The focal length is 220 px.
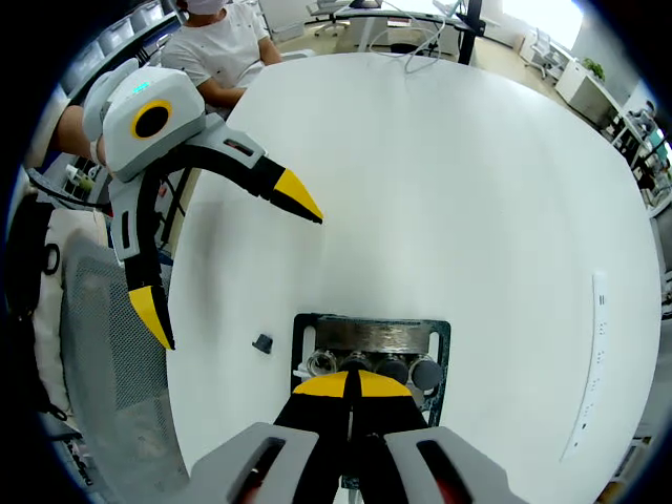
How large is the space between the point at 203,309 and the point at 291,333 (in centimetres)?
11.1

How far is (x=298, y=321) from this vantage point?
190mm

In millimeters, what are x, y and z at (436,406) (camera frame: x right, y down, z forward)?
(80, 124, 156)

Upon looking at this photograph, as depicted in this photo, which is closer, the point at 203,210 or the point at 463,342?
the point at 463,342

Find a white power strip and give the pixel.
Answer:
[599,342]

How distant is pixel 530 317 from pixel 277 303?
0.260 meters

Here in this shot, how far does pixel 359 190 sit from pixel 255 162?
0.111 m

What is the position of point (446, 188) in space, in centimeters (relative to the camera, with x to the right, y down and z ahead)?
(10.8, -8.3, 21.0)

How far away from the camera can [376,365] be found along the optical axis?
134mm

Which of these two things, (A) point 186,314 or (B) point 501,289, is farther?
(A) point 186,314

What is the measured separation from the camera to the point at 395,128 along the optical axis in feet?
0.773

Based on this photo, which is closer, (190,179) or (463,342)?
(463,342)

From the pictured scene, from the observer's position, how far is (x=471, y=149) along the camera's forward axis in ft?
0.718

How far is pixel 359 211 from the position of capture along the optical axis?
213 millimetres

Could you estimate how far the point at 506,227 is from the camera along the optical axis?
0.193 metres

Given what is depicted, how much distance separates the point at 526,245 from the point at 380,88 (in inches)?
11.77

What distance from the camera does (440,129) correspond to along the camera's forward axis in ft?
0.754

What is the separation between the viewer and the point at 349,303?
0.638ft
